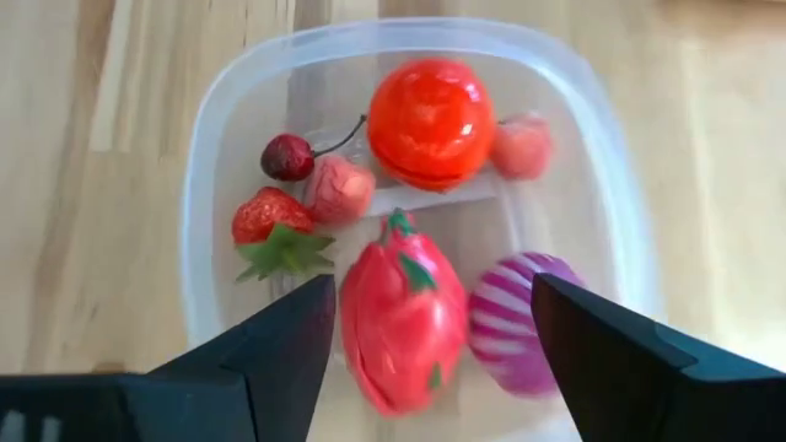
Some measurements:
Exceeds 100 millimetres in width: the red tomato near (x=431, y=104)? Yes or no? no
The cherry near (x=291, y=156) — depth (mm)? about 167 millimetres
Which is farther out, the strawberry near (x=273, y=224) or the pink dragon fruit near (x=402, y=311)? the strawberry
